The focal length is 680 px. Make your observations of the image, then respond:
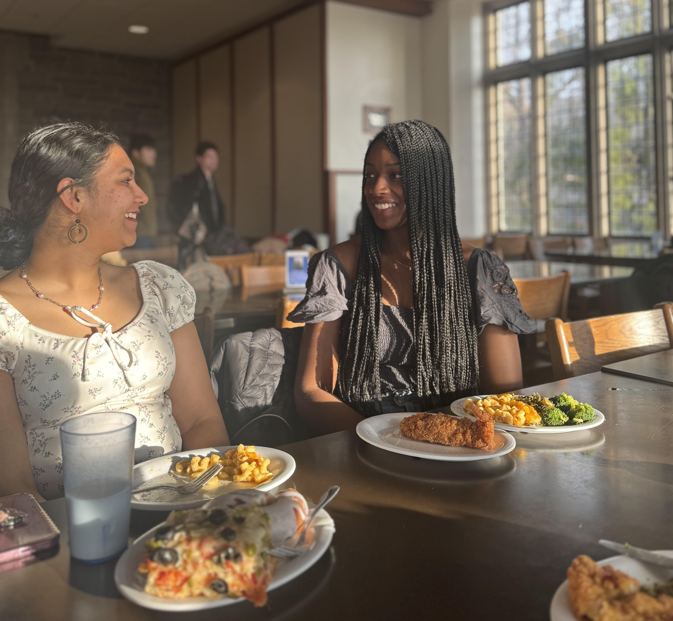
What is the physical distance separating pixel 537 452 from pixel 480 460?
0.10 meters

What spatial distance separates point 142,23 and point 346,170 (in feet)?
11.2

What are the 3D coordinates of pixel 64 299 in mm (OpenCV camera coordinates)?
(-534, -22, 1343)

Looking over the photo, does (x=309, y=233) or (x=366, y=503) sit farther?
(x=309, y=233)

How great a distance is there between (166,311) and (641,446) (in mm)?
960

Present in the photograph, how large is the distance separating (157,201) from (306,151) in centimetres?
306

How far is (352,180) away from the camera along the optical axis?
8.29 meters

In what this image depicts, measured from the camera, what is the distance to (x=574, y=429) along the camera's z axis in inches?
44.2

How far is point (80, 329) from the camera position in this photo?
133 centimetres

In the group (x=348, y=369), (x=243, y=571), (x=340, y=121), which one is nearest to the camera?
(x=243, y=571)

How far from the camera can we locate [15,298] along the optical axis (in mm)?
1312

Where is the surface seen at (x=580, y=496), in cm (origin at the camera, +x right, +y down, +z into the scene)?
(32, 24, 90)

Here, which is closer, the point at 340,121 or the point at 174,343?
the point at 174,343

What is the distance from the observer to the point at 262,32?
8.93m

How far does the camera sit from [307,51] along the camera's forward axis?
8.23m

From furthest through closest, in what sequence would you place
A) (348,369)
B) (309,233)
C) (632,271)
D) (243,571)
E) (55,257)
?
(309,233) → (632,271) → (348,369) → (55,257) → (243,571)

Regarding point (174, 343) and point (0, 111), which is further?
point (0, 111)

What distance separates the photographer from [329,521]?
2.62ft

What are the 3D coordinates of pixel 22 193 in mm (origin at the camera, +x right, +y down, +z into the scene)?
(-599, -223, 1305)

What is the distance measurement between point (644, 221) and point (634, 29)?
1.97 m

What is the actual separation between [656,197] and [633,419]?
6623mm

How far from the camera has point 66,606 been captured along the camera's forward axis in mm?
676

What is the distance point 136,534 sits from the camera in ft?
2.73
